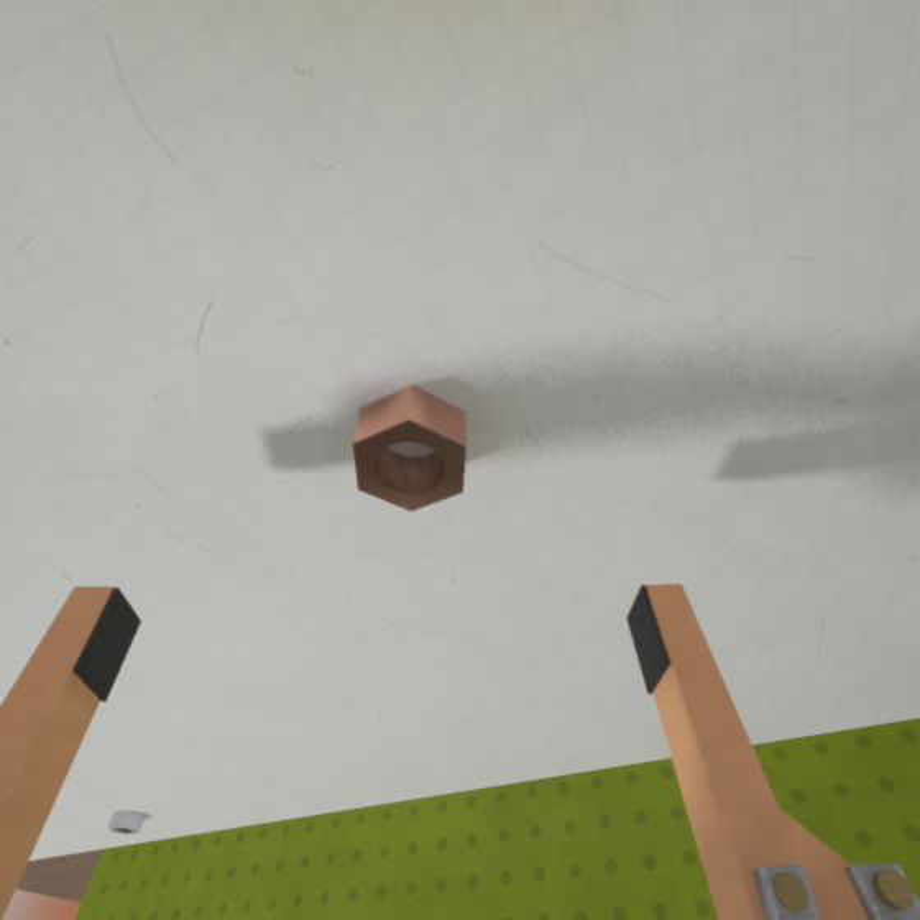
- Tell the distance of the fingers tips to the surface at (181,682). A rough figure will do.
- roughly 16cm
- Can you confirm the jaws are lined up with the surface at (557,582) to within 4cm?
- no
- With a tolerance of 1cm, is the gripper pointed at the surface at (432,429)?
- no
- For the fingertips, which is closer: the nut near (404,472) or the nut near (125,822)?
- the nut near (404,472)
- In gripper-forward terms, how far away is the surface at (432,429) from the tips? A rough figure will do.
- roughly 3cm
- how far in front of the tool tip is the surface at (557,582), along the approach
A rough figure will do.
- roughly 4cm
